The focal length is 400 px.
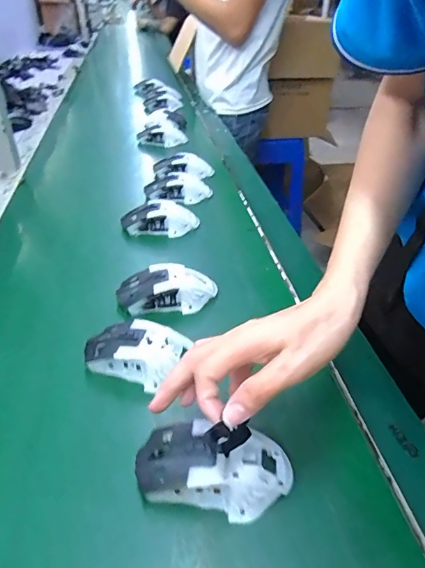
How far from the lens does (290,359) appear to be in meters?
0.260

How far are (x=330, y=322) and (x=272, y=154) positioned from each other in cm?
153.0

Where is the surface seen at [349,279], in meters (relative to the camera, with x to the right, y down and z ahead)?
(0.098, -0.003, 0.288)

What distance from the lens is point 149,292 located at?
449mm

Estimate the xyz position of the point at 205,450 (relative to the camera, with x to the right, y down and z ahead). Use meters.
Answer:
(-0.005, 0.118, 0.285)

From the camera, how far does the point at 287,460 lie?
0.312m

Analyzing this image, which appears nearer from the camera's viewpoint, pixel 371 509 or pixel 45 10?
pixel 371 509

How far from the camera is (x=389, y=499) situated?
12.20 inches

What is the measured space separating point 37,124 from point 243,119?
1.885 ft

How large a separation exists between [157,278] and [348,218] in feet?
0.739

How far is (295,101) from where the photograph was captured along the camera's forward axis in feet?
4.921

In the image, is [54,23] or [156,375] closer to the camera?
[156,375]

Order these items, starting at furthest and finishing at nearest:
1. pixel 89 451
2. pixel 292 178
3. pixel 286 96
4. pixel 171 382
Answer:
pixel 292 178 → pixel 286 96 → pixel 89 451 → pixel 171 382

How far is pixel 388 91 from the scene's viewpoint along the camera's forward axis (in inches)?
12.96

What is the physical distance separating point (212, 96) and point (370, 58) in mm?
973

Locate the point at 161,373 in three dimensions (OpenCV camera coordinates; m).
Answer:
(-0.047, 0.083, 0.373)

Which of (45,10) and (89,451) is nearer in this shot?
(89,451)

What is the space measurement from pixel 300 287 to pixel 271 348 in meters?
0.304

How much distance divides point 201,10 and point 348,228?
987 millimetres

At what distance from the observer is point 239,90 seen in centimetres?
113.9

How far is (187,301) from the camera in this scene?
1.511ft

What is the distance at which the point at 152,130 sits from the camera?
36.28 inches

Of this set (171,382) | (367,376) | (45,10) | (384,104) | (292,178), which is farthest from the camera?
(45,10)
